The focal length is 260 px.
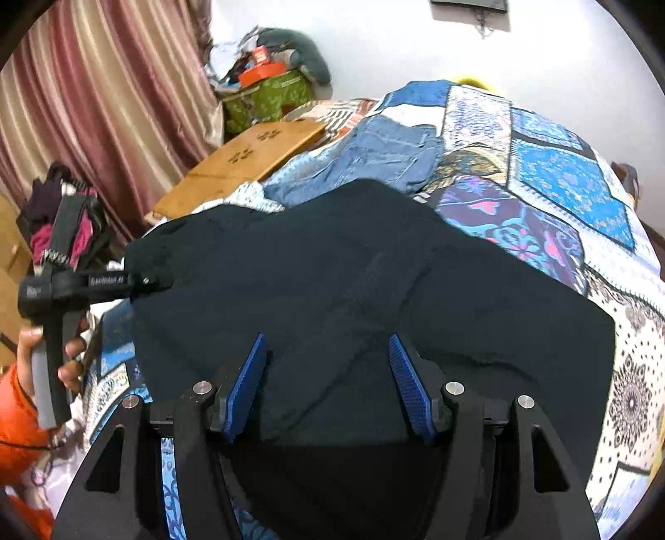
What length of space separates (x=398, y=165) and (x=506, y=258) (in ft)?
0.965

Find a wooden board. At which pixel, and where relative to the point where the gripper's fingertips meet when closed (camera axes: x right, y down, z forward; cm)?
(241, 162), offset (-22.6, -34.3, 49.3)

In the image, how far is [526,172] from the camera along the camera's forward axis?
27.6cm

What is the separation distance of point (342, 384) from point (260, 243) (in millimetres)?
109

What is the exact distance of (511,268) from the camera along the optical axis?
13.1 centimetres

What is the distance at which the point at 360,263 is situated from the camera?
14.5 centimetres

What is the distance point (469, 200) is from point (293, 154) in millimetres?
520

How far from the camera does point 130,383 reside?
132 millimetres

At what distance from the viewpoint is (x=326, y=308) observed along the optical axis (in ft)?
0.425

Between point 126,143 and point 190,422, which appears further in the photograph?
point 126,143

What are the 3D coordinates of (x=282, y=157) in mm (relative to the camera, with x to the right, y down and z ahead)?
(-108, -299, 593)

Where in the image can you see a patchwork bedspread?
(561,187)

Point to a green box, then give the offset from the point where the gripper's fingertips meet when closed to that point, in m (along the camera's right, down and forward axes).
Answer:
(270, 100), offset (-0.306, -1.029, 1.054)

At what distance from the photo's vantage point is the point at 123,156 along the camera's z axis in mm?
978

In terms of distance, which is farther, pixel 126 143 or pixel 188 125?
pixel 188 125

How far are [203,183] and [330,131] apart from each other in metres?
0.458

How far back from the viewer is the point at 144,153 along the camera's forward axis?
3.520 feet

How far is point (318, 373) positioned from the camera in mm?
105

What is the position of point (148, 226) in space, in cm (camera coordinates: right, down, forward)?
(-105.1, -29.7, 125.2)

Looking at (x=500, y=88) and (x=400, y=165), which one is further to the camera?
(x=500, y=88)
